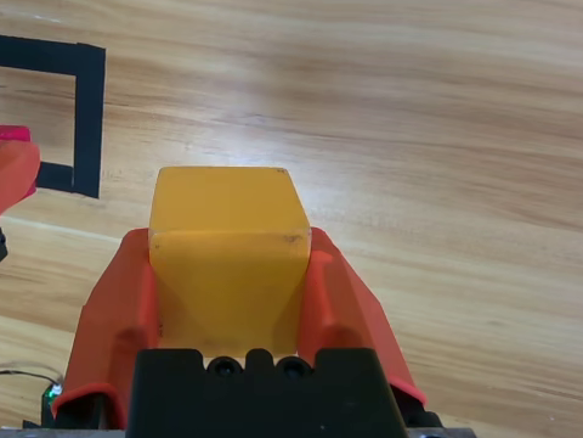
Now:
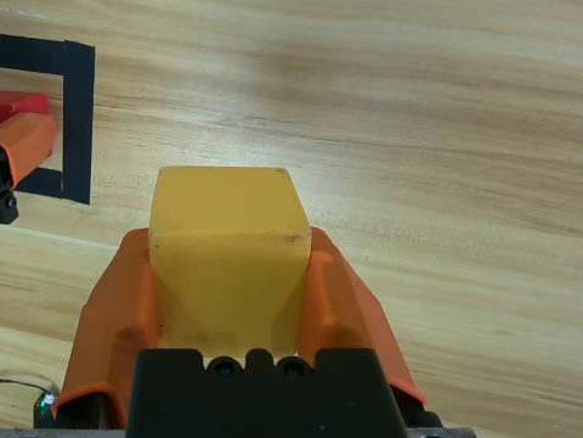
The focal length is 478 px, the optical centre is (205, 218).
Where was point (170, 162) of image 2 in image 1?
[174, 159]
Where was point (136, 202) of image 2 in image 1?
[142, 197]
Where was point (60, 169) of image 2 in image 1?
[71, 165]
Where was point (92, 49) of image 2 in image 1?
[103, 51]
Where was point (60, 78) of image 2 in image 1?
[72, 78]
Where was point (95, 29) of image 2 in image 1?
[106, 32]
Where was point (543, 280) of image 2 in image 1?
[534, 272]
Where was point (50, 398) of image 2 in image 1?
[58, 389]
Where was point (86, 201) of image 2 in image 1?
[96, 195]
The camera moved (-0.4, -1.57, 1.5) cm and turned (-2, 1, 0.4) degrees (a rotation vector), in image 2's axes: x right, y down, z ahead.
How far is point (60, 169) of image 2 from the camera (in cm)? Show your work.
Match in image 1: (71, 165)
Lens distortion: small
Corrected for the turn = (71, 165) rotated by (2, -1, -0.4) degrees = (61, 149)
Disparity in y = 149 − 169 = -20 px
Pixels from centre = 149 − 218 = -69 px
Depth = (focal length × move down − pixels from centre × move ahead) ÷ disparity = (478 × (-1.57) − (-69) × 1.5) ÷ (-20) = (-750.46 − (-103.5)) ÷ (-20) = -646.96 ÷ (-20) = 32.3 cm
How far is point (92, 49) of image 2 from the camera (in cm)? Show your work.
Match in image 1: (103, 51)
Lens distortion: small
Corrected for the turn = (103, 51) rotated by (2, -1, -0.4) degrees = (92, 32)
Disparity in y = 32 − 49 = -17 px
Pixels from centre = 32 − 218 = -186 px
Depth = (focal length × move down − pixels from centre × move ahead) ÷ disparity = (478 × (-1.57) − (-186) × 1.5) ÷ (-17) = (-750.46 − (-279)) ÷ (-17) = -471.46 ÷ (-17) = 27.7 cm
